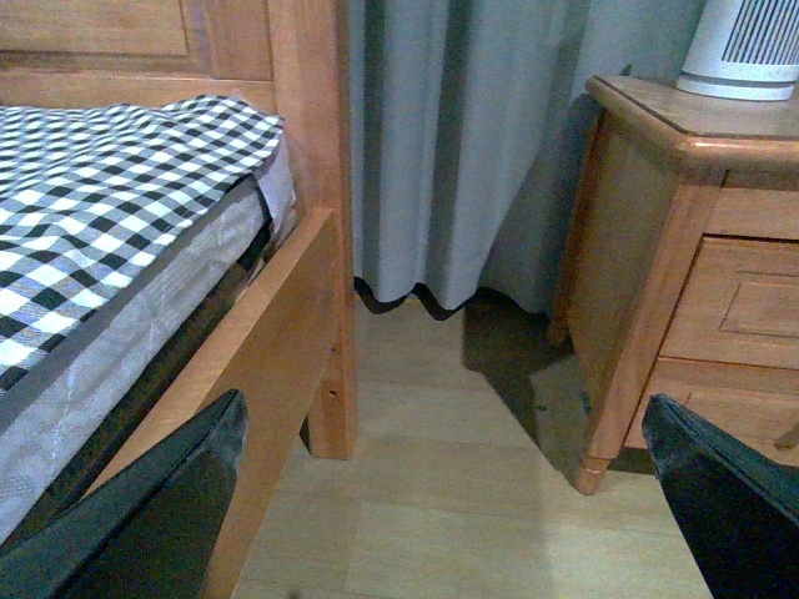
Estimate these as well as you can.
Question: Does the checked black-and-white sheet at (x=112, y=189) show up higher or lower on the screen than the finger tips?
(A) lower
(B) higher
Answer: (B)

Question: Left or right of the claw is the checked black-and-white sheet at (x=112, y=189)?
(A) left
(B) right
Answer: (A)

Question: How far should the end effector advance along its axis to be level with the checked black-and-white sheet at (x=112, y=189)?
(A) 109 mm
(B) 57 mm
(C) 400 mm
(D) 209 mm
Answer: (D)

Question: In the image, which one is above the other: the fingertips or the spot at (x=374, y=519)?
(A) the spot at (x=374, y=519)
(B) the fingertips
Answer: (B)

